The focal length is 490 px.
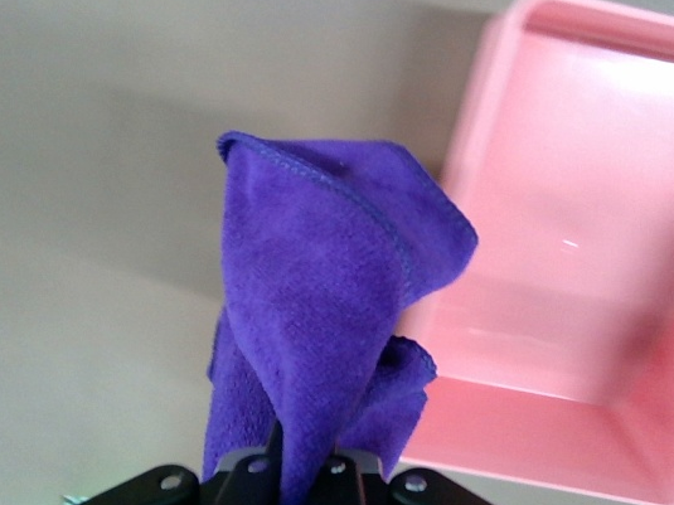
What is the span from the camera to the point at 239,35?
0.339 metres

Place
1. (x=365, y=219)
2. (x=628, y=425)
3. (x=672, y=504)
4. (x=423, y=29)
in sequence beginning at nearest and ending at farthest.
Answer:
(x=365, y=219), (x=423, y=29), (x=672, y=504), (x=628, y=425)

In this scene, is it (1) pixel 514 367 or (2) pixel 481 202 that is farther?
(1) pixel 514 367

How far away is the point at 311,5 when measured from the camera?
0.328m

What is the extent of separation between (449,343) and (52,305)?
0.365m

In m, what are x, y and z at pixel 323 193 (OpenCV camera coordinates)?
(-0.004, -0.018, 0.147)

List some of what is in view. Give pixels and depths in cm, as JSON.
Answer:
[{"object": "purple fabric", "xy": [315, 289], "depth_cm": 13.3}]

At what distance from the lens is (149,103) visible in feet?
1.192

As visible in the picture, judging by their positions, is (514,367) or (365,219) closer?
(365,219)

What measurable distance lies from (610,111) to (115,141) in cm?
36.8

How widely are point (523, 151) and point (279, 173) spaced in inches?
10.27

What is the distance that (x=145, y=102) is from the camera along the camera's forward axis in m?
0.363

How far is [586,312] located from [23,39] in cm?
48.7

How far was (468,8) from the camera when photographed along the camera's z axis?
0.321m

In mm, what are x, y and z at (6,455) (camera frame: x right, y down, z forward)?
(-370, 227, 546)

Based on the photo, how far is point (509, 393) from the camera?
447mm

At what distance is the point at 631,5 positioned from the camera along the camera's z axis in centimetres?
31.4

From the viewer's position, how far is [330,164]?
0.172 m
